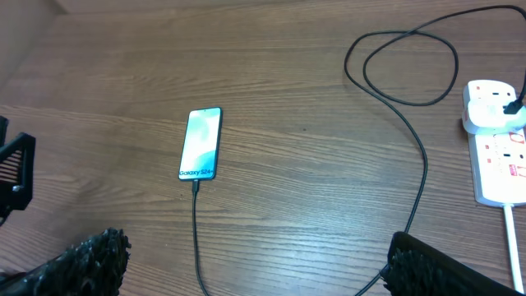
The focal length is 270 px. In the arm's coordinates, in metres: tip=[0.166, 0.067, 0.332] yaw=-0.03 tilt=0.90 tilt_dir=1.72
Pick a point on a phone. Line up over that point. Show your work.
Phone: pixel (198, 167)
Going straight down, the gripper lands at: (310, 267)
Gap right in the picture ~ -0.200 m
Gap up in the picture ~ 0.176 m
Picture right, in the arm's axes = (cos(yaw), sin(yaw)) = (cos(-0.03), sin(-0.03)) = (1.000, -0.030)
Picture up, in the arm's axes = (-sin(yaw), cos(yaw)) = (0.030, 1.000)
Move = gap right * picture right + gap up * picture up = -0.200 * (1.000, -0.030) + 0.176 * (0.030, 1.000) = (-0.195, 0.182) m
New position = tip + move = (0.166, 0.067) + (-0.195, 0.182) = (-0.029, 0.249) m
Distance to move = sqrt((-0.195)**2 + 0.182**2) = 0.267 m
Lined up already (within 0.02 m)? 0.267 >= 0.02, so no
